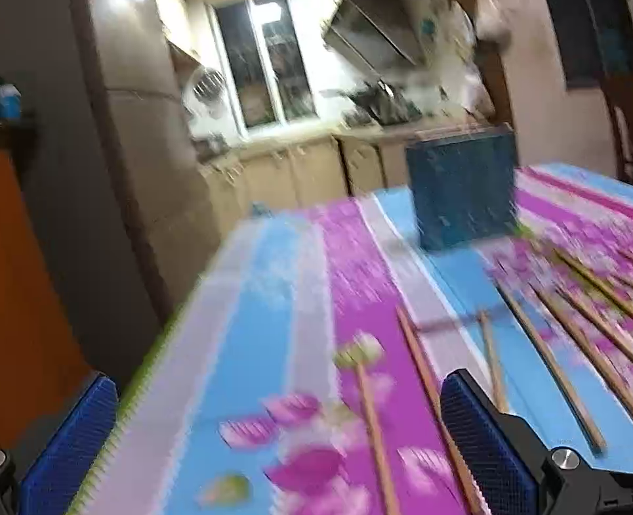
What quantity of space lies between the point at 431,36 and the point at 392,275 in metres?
2.094

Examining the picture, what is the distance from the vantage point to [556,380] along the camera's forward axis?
0.808ft

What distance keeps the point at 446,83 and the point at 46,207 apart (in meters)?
2.046

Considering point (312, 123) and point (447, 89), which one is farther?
point (312, 123)

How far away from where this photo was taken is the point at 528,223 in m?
0.529

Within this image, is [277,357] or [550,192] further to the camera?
[550,192]

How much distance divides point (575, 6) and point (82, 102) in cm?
223.7

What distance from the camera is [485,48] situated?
1485 millimetres

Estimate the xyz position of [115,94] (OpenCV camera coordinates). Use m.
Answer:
(-0.471, -0.393, 0.824)

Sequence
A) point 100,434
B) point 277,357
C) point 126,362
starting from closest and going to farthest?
point 100,434
point 277,357
point 126,362

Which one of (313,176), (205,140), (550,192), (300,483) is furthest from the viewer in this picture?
(313,176)

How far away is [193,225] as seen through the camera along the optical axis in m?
1.214

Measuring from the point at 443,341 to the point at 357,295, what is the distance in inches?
5.40

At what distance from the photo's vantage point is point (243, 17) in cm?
329.2

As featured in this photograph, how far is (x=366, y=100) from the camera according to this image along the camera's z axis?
1.976m

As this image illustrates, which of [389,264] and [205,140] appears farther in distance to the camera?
[205,140]

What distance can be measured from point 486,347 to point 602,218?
35.9cm

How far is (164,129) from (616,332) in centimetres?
118.5

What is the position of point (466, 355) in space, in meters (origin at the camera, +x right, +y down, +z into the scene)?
(0.122, 0.078, 0.305)

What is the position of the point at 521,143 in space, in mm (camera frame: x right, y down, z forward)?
(913, -494, 1575)

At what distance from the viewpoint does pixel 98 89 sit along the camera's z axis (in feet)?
2.560

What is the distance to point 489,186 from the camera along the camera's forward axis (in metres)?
0.477

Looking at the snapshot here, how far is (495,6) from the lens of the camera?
1.339 metres
